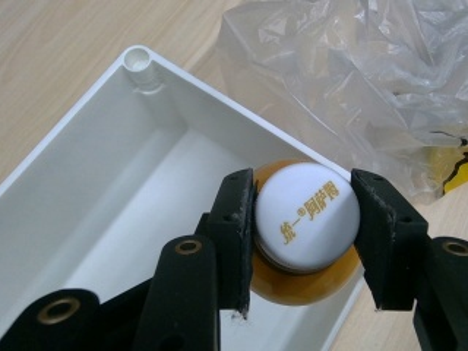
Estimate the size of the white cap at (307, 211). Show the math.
Physical size: about 3.1 cm
Edges: (307, 163), (307, 272)
Size in the image = 272 - 163 = 109 px
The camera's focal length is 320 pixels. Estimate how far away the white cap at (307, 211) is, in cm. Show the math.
Depth = focal length * physical size / size in the image = 320 * 3.1 / 109 = 9.1 cm
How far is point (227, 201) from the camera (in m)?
0.084
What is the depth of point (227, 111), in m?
0.199
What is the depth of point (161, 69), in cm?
20.0
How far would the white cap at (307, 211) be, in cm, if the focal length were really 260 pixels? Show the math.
Depth = focal length * physical size / size in the image = 260 * 3.1 / 109 = 7.4 cm
